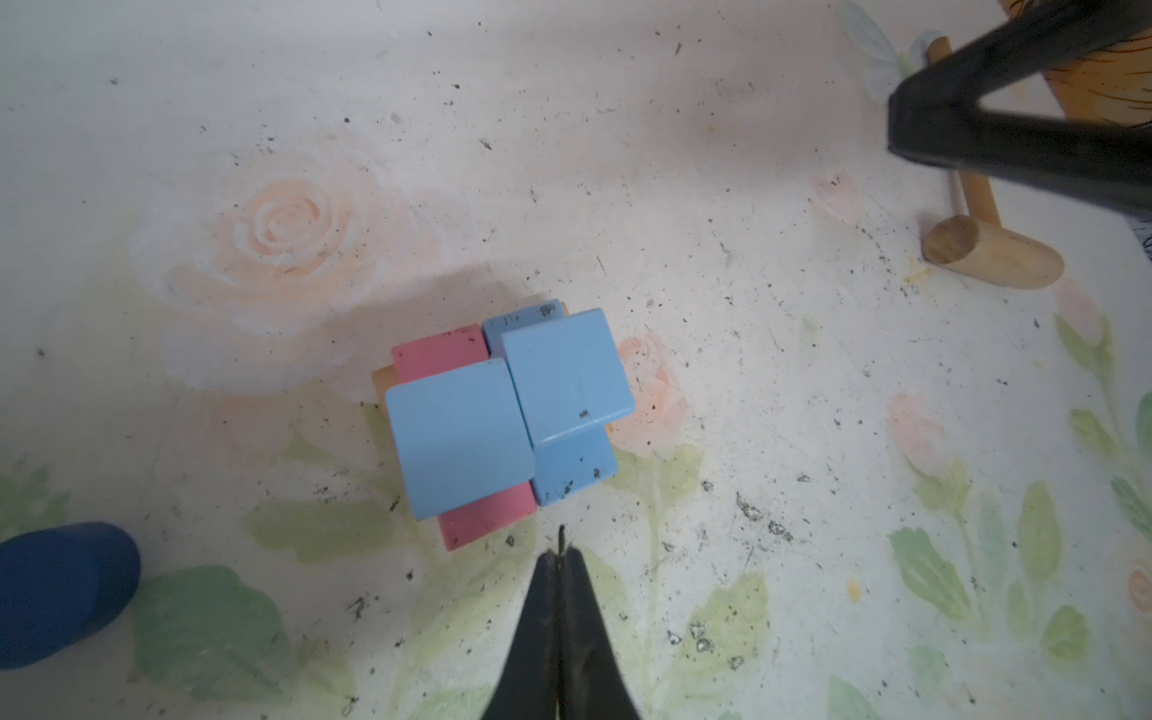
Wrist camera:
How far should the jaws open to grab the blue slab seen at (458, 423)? About 2.9 centimeters
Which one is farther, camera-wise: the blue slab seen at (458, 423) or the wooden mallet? The wooden mallet
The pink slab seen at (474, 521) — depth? About 12.0 centimeters
